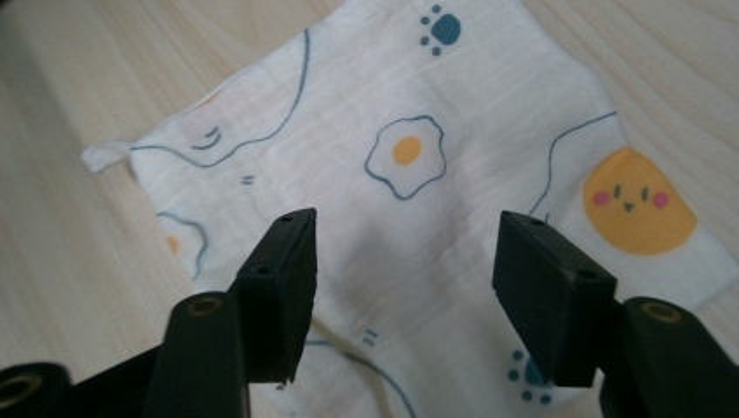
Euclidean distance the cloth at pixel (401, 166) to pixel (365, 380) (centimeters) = 8
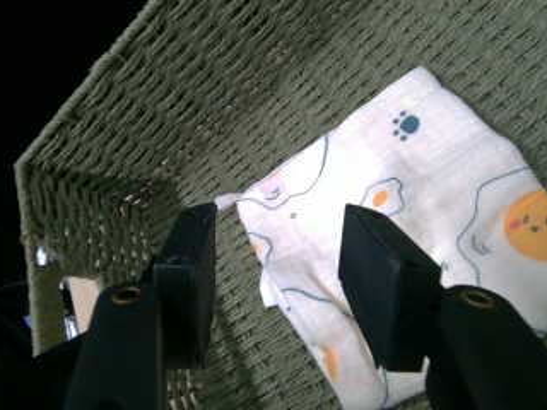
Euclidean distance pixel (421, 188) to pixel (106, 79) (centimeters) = 20
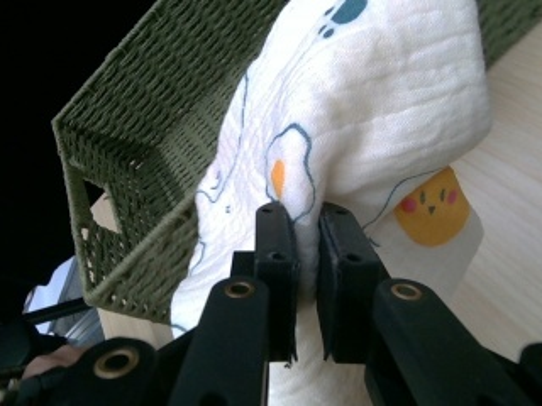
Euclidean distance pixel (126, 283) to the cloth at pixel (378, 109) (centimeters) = 21
